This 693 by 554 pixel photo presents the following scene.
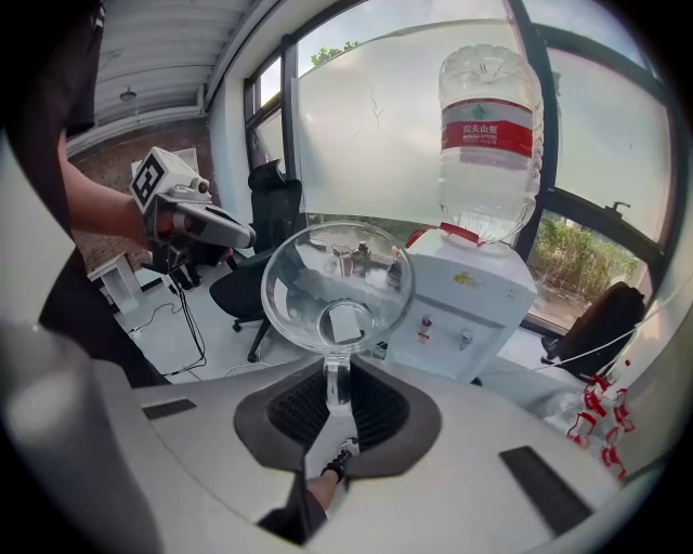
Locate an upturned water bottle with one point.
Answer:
(488, 141)

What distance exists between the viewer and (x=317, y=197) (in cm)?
135.6

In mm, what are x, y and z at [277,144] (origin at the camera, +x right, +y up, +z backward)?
(-729, 1394, -1405)

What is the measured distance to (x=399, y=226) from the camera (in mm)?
1033

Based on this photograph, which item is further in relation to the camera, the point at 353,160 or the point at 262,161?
the point at 262,161

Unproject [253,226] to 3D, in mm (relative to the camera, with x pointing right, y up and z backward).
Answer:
(-692, 361, -1114)

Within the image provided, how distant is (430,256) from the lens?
1.091ft

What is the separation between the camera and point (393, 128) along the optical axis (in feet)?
2.51

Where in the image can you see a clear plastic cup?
(337,286)

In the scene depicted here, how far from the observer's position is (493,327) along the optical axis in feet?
0.97

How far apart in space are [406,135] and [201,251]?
3.618ft

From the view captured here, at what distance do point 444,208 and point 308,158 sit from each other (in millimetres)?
1358

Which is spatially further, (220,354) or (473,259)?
(220,354)

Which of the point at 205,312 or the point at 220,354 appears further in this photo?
the point at 205,312

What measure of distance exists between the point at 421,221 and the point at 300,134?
1.29 m

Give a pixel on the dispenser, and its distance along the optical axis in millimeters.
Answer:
[461,314], 348 millimeters

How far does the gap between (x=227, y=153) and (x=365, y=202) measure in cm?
192.4

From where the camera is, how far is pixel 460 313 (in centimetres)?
34.9

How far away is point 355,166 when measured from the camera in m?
1.03

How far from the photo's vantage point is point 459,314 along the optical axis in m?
0.35
